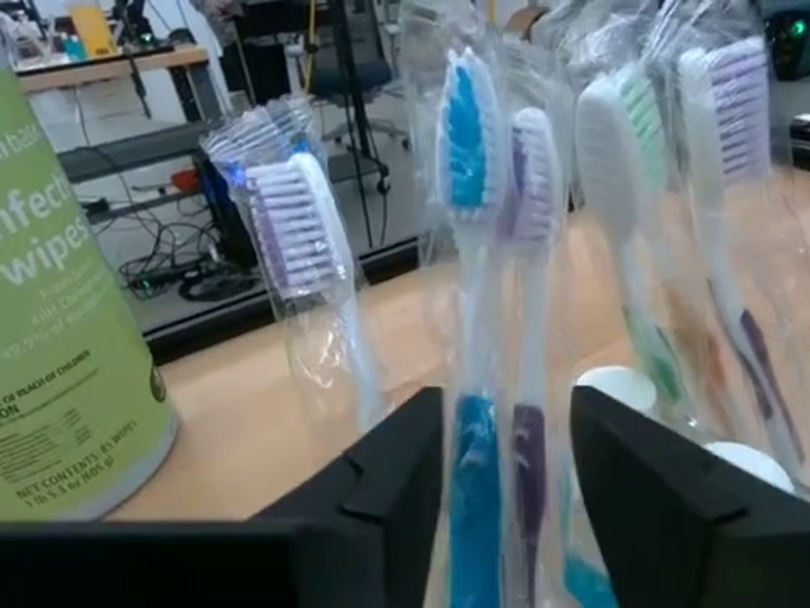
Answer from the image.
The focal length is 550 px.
Along the camera's viewing axis, the toothbrush at [724, 73] is eleven centimetres out.
With respect to the gripper tips, the lateral displacement of the toothbrush at [724, 73] is four centimetres right.
You point straight at the purple-bristled brush at [534, 211] after moving zero centimetres right and four centimetres up.
To line the gripper up with the toothbrush at [724, 73] in its own frame, it must move six centimetres up.
